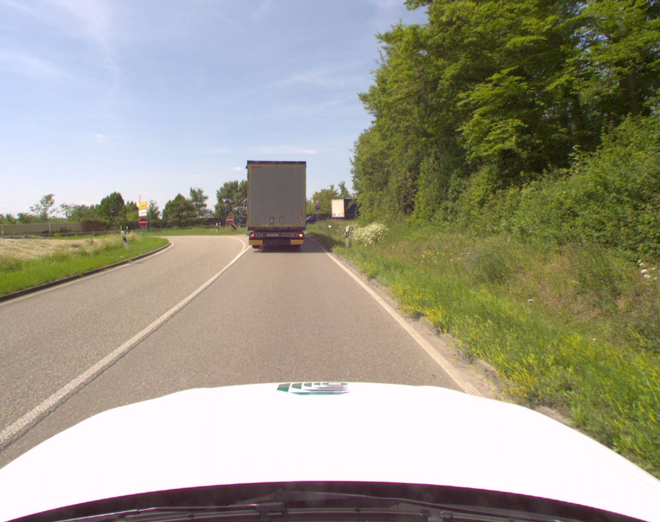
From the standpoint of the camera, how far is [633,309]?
5.59 metres

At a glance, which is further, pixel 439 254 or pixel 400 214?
pixel 400 214

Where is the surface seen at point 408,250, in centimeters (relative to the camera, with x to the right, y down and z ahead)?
(292, -44, 1672)

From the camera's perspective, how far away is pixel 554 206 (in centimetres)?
948

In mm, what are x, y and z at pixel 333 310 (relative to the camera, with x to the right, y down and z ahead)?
(23, 783, 7270)

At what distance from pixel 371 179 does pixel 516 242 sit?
76.0 feet

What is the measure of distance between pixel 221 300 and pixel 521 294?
548 cm

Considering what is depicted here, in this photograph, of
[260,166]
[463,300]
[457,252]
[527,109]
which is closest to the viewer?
[463,300]

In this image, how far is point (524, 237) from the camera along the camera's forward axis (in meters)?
10.1

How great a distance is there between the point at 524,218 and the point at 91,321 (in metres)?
9.55

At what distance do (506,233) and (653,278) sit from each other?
17.7 feet

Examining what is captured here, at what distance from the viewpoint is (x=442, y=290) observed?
7.15 metres

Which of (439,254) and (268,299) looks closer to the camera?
(268,299)

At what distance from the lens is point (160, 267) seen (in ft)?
44.9

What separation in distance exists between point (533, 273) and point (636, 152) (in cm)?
266

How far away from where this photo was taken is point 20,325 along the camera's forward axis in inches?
252

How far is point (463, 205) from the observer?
14.4m

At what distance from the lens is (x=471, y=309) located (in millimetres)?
6010

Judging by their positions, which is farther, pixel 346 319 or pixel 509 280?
pixel 509 280

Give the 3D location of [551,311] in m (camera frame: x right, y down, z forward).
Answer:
(3.45, 0.76, 7.10)

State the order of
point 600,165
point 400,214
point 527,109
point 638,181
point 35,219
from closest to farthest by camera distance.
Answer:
1. point 638,181
2. point 600,165
3. point 527,109
4. point 400,214
5. point 35,219

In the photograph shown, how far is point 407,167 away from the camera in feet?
73.8

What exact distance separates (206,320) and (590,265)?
6168mm
